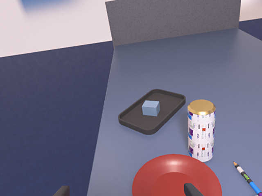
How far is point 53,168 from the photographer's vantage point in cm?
171.4

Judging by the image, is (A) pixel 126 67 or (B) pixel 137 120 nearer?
(B) pixel 137 120

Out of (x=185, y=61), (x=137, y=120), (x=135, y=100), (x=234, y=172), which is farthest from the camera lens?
(x=185, y=61)

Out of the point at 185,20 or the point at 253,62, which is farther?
the point at 185,20

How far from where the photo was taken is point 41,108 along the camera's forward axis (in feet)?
8.522

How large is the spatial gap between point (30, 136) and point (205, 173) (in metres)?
2.041

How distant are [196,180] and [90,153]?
147.2 cm

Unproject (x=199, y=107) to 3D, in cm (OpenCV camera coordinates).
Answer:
(13.5, 1.8, 42.7)

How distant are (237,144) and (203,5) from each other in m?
0.986

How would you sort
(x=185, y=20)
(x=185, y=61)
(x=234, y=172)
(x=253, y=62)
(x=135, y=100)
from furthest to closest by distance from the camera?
1. (x=185, y=20)
2. (x=185, y=61)
3. (x=253, y=62)
4. (x=135, y=100)
5. (x=234, y=172)

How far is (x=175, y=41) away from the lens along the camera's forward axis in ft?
4.101

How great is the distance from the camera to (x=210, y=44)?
1121 mm

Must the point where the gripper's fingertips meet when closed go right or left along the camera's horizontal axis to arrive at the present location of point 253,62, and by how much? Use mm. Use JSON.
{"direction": "right", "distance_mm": 490}

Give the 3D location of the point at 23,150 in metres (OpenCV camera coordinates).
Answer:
(-0.968, 0.470, 1.968)

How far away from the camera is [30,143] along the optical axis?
6.676 feet

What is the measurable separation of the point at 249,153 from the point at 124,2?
1.044m

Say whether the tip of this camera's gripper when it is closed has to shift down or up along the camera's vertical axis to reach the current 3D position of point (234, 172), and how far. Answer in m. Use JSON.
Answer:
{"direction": "down", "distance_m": 0.089}

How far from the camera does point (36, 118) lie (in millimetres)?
2413

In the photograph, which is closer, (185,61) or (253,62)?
(253,62)

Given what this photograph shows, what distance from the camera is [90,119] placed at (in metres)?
2.235

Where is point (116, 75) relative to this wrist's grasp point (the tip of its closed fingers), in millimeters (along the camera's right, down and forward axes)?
(-59, -158, 799)

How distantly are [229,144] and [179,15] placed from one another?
0.963 metres

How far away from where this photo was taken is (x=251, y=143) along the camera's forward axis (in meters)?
0.505

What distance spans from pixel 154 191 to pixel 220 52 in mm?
791

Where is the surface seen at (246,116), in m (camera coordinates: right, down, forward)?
(0.313, 0.049, 0.591)

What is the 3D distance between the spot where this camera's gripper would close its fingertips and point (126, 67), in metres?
0.895

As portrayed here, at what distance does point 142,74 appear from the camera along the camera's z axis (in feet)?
3.033
